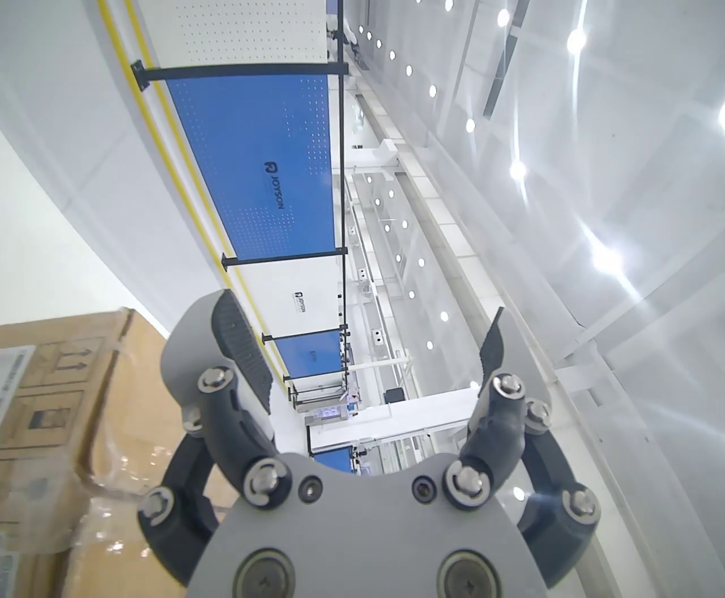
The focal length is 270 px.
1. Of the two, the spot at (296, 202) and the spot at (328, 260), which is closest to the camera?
spot at (296, 202)
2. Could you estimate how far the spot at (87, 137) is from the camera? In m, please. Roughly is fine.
1.0
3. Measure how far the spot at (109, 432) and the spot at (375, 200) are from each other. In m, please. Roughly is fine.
9.5
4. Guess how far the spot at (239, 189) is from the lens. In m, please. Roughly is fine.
2.0
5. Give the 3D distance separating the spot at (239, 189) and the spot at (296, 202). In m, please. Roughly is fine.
0.4
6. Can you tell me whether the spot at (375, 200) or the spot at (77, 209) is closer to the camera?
spot at (77, 209)
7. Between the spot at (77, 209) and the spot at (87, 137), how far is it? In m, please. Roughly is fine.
0.3
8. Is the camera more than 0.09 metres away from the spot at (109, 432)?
yes
